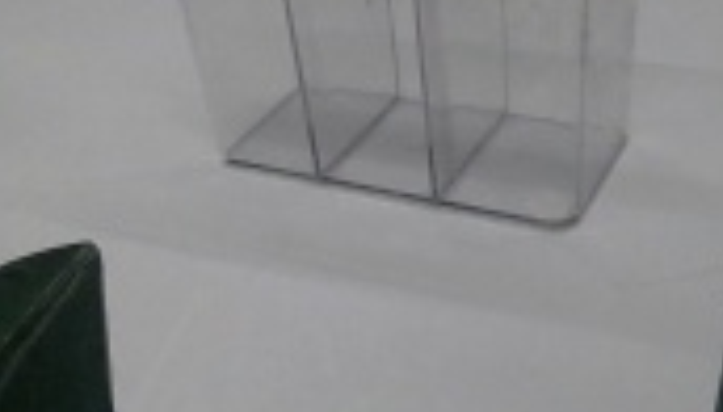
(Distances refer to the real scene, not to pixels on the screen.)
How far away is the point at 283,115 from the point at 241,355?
0.085m

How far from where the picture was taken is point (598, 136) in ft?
0.857

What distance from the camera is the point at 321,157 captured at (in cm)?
29.0

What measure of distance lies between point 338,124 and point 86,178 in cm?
10.0

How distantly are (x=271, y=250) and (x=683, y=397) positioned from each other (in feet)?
0.407

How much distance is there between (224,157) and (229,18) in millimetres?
56

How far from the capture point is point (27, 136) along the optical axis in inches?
13.93

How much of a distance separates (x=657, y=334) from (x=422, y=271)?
65 millimetres

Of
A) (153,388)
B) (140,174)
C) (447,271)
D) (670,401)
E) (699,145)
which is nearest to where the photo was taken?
(670,401)

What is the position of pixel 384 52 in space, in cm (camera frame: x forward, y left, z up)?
(25.4, -0.6, 4.1)

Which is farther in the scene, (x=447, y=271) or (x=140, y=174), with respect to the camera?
(x=140, y=174)

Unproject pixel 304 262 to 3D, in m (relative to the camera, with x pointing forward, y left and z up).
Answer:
(0.266, 0.017, -0.017)

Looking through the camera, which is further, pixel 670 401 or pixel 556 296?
pixel 556 296

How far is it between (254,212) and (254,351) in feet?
0.212

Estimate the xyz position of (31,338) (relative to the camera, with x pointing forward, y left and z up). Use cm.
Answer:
(7.9, 2.9, -1.2)

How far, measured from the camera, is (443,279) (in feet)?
0.827

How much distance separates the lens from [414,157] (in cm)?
27.1

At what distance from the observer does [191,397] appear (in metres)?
0.226

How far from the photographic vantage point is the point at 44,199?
0.313 m

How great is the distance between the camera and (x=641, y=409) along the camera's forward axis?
0.205 m

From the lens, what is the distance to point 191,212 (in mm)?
296

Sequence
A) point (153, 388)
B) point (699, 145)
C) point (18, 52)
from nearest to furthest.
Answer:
point (153, 388)
point (699, 145)
point (18, 52)

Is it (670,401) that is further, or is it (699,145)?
(699,145)
